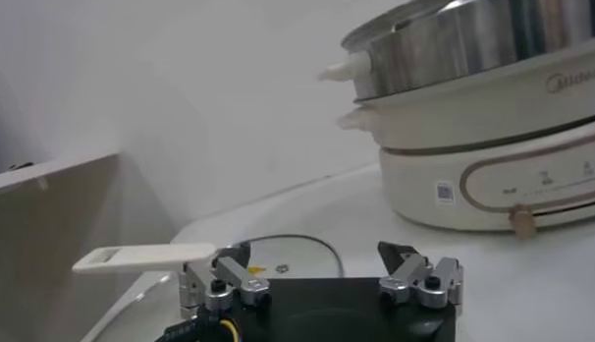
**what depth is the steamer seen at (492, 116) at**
25.5 cm

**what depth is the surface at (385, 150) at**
36.5 cm

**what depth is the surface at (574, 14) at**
22.2 cm

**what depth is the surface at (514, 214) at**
25.9 cm

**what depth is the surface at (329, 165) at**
70.3 cm

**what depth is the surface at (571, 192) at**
24.5 cm

